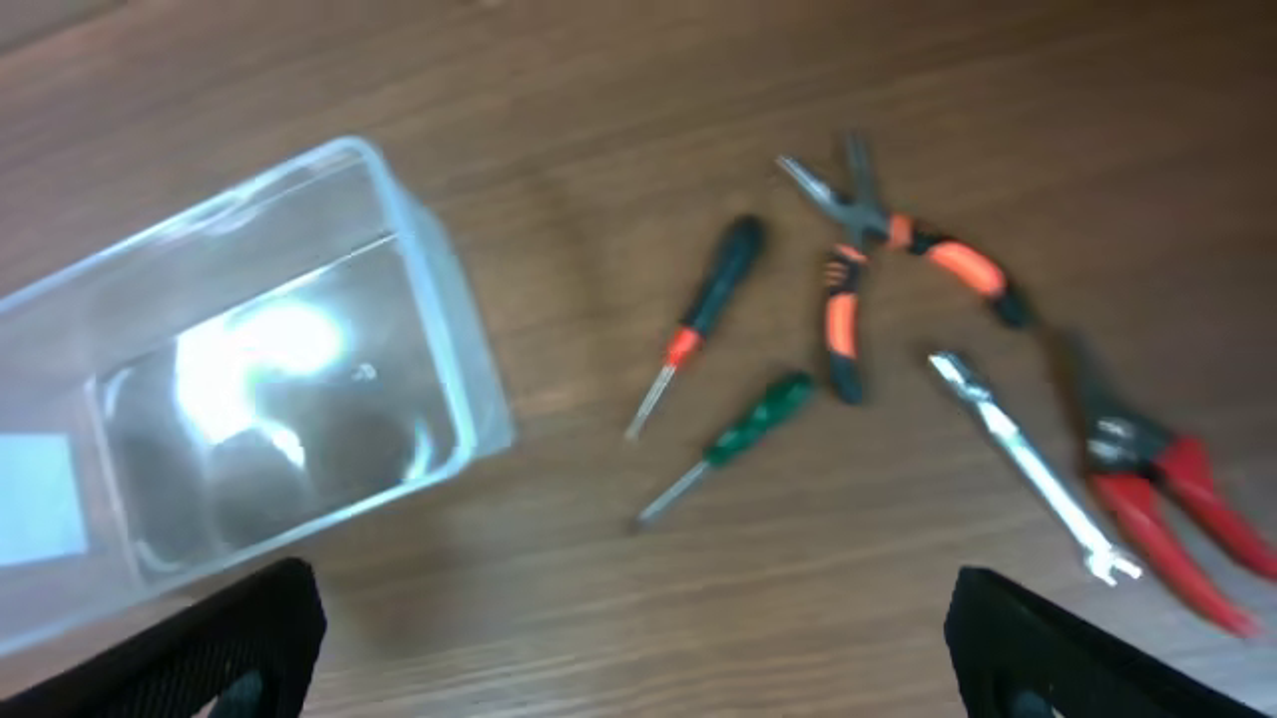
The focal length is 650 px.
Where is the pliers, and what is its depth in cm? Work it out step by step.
Pixel: (1146, 459)
Endpoints: (1114, 516), (1204, 447)
Span in the image = √((1204 - 1114)² + (516 - 447)²) = 113 px
Actual span ≈ 5.7 cm
Depth = focal length × actual span / span in the image = 650 × 5.7 / 113 = 32.8 cm
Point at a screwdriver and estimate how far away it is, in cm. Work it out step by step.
Pixel: (787, 395)
Endpoints: (636, 527), (809, 376)
Span in the image = √((809 - 636)² + (527 - 376)²) = 230 px
Actual span ≈ 13.3 cm
Depth = focal length × actual span / span in the image = 650 × 13.3 / 230 = 37.6 cm
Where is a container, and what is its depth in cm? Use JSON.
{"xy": [250, 385], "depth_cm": 43.3}
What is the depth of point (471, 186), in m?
0.42
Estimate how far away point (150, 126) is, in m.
0.47
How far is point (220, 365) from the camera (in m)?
0.44
